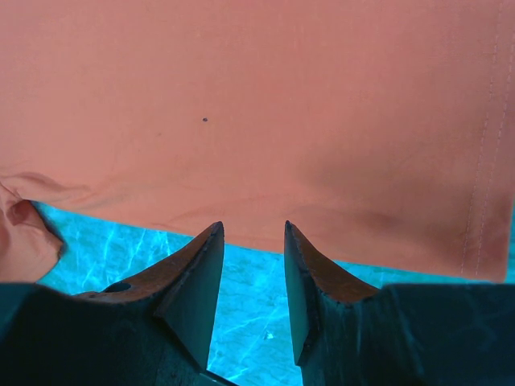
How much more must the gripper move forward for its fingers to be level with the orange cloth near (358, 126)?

Roughly 5.3 centimetres

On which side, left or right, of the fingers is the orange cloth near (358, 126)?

Right

